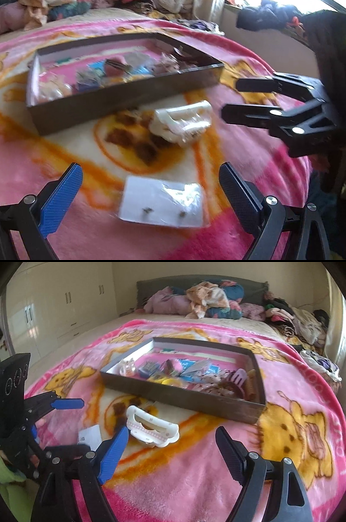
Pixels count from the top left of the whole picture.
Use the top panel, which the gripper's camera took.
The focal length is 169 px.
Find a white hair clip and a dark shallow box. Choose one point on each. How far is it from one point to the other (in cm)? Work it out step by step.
White hair clip: at (181, 119), depth ~ 17.4 cm
Dark shallow box: at (109, 106), depth ~ 18.7 cm
Offset across the image ~ 8.0 cm
Depth offset = 18.7 - 17.4 = 1.3 cm
Distance = sqrt(offset across the image**2 + depth offset**2) = sqrt(8.0**2 + 1.3**2) = 8.1 cm
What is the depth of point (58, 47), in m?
0.30
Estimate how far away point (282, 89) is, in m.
0.15
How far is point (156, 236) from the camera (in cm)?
10.5
